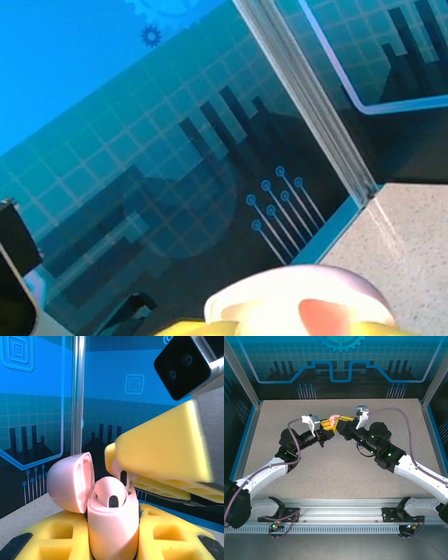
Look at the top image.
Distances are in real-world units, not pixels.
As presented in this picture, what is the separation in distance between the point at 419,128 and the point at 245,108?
0.909 feet

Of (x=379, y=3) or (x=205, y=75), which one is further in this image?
(x=205, y=75)

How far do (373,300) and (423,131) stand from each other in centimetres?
69.4

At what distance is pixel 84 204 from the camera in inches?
27.20

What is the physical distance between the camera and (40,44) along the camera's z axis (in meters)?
0.664

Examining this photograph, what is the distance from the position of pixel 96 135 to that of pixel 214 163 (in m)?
0.183

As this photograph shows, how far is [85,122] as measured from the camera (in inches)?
27.24

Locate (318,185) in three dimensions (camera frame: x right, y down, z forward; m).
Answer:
(0.173, 0.032, 0.886)

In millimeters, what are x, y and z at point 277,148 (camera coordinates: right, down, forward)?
(92, -32, 841)

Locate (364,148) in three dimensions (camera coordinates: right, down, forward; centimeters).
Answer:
(25.1, -3.6, 86.3)

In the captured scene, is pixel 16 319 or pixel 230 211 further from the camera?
pixel 230 211

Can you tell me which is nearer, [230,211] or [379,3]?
[379,3]

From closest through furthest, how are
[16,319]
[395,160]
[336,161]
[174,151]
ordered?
1. [16,319]
2. [174,151]
3. [395,160]
4. [336,161]

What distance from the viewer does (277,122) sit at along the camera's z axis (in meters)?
0.841

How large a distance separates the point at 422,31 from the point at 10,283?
60.7 cm

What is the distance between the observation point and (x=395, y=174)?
0.845 meters

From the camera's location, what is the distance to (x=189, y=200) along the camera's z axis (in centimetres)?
76.3

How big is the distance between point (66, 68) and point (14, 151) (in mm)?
125

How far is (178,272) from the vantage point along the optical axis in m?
0.756

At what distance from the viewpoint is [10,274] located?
5.91 inches

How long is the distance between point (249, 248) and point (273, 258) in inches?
2.02

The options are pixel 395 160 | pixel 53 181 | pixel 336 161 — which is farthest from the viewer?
pixel 336 161

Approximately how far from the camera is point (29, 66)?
659 millimetres
